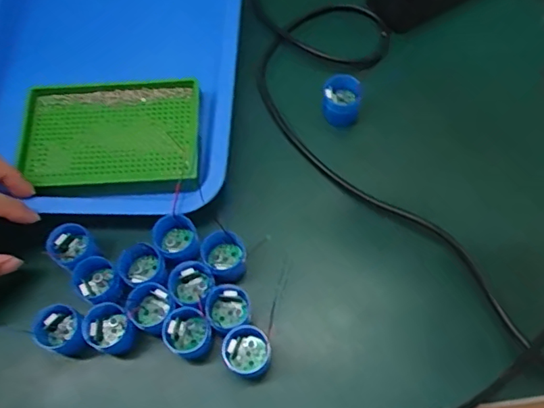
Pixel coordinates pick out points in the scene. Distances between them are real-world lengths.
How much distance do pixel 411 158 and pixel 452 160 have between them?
1.35 inches

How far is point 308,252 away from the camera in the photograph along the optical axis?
1.335 feet

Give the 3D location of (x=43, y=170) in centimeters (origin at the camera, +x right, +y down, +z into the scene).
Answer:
(-17.4, -2.5, 41.0)

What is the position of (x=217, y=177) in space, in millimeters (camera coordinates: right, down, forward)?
(-40, -19, 389)

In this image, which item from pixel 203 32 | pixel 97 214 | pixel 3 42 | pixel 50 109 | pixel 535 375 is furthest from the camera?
pixel 203 32

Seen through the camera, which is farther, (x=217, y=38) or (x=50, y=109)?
(x=217, y=38)

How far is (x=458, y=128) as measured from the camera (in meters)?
0.453

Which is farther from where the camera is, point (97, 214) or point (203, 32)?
point (203, 32)

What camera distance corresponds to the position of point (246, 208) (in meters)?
0.395

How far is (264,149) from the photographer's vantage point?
40.6 centimetres

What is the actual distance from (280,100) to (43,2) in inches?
10.22

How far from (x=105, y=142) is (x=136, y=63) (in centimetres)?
23.6

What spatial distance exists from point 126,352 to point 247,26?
27.4 centimetres

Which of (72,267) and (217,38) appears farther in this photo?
(217,38)

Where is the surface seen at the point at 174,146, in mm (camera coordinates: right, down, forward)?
(-76, -44, 415)

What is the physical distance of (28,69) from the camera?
1.775 ft

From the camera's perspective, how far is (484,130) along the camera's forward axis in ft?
1.474

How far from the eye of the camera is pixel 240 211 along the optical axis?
39.4 centimetres

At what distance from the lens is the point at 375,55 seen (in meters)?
0.461

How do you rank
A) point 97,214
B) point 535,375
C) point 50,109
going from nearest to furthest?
point 535,375
point 97,214
point 50,109

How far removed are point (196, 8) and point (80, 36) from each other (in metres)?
0.127

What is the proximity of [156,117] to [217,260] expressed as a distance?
13.0cm

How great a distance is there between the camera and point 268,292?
1.304ft
